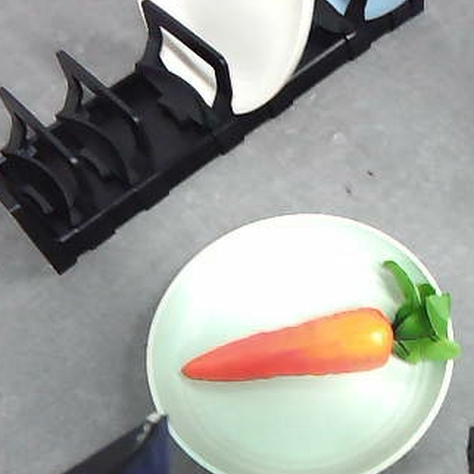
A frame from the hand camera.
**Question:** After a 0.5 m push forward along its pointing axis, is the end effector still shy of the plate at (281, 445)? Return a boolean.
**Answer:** False

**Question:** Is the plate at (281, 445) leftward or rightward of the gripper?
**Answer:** left

